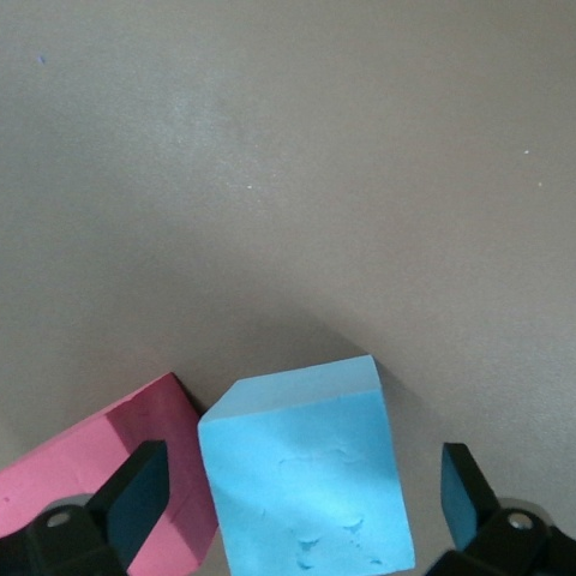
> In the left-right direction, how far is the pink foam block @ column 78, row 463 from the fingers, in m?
0.072 metres left
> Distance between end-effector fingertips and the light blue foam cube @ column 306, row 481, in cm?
1.7 centimetres
